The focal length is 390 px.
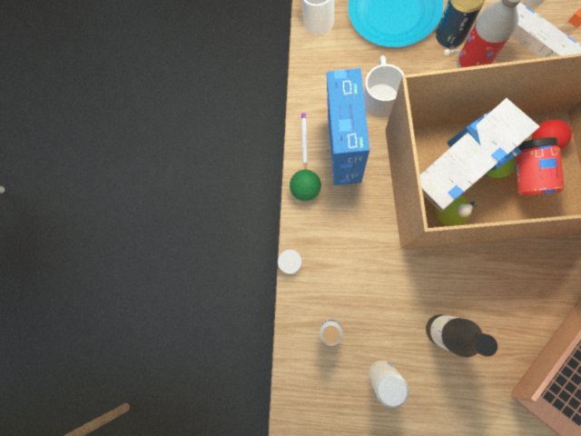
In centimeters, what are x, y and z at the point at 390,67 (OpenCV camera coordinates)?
(20.6, -30.9, 80.4)

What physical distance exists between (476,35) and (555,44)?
200 mm

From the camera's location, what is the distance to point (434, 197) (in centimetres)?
68.4

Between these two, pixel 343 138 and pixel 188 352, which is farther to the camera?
pixel 188 352

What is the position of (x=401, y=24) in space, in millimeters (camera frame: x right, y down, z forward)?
(254, -443, 896)

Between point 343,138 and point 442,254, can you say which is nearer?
point 343,138

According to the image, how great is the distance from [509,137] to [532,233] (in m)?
0.197

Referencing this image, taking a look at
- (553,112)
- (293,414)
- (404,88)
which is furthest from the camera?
(553,112)

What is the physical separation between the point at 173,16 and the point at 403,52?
1.214 m

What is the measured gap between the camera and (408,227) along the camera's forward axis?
2.305 feet

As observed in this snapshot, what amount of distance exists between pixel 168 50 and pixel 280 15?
1.634 feet

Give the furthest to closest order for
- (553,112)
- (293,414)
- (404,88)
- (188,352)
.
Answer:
(188,352) → (553,112) → (293,414) → (404,88)

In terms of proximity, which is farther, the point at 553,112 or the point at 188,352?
the point at 188,352

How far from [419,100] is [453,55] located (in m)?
0.242

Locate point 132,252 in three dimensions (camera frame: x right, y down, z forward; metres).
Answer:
(-0.608, 0.135, 1.510)

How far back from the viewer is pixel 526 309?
757mm

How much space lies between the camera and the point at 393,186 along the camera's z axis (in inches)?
32.23

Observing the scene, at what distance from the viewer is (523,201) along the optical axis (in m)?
0.793

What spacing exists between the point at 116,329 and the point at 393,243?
1.139 meters

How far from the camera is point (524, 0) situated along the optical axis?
0.875m

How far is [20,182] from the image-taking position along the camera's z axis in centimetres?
162.1

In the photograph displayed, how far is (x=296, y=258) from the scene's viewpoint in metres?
0.797

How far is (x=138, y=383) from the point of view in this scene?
141.3 centimetres
